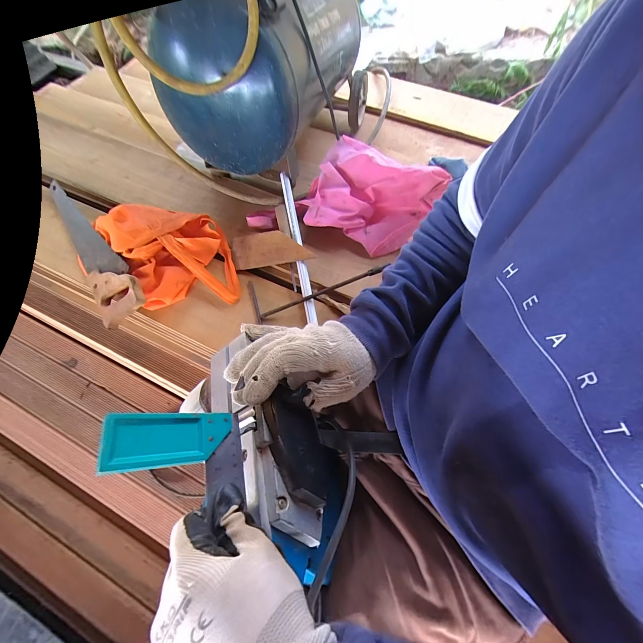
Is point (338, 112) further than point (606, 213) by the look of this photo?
Yes

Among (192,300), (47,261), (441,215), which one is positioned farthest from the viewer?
(47,261)

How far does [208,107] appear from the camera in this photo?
558 millimetres

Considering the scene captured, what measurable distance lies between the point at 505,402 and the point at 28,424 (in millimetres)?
1141

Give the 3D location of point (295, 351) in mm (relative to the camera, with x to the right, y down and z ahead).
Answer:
(-25, 28, 278)

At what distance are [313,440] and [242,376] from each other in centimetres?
9.4

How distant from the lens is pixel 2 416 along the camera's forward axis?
824mm

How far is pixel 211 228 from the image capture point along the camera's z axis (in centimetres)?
64.8

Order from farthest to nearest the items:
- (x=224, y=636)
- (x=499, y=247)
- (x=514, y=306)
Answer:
(x=499, y=247)
(x=514, y=306)
(x=224, y=636)

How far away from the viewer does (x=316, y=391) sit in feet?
0.943

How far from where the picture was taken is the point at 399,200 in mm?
629

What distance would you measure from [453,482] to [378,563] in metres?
0.116

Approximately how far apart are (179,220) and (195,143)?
6.86 inches

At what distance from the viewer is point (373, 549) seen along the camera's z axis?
29.9 centimetres

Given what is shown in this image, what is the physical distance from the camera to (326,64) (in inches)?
30.08

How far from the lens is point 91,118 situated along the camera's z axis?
1.045 metres

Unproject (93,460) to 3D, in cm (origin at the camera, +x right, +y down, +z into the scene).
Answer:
(-60.2, 36.5, 76.8)

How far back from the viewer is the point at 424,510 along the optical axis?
1.019 ft

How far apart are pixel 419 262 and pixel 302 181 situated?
537 millimetres

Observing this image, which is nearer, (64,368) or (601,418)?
(601,418)

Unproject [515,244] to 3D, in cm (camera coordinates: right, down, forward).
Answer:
(14.1, -5.6, 21.2)

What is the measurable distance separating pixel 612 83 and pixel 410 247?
21.8cm

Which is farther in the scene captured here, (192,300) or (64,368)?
(64,368)
